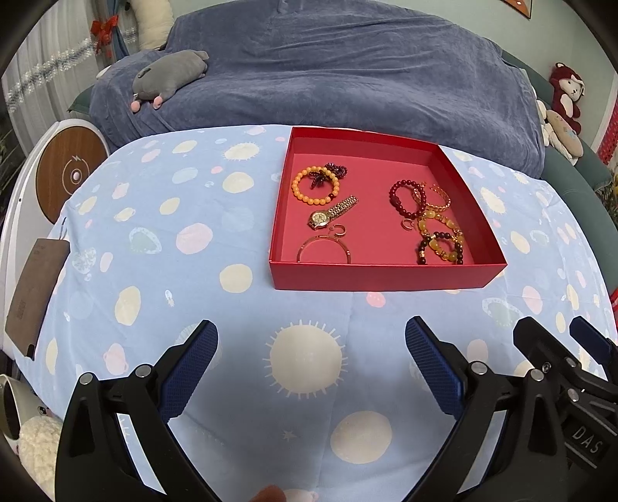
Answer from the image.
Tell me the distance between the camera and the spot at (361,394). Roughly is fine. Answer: 17cm
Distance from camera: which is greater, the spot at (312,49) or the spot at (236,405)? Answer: The spot at (312,49)
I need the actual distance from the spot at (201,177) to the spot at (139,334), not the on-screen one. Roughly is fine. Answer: 24cm
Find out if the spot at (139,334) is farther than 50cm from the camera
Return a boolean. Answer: False
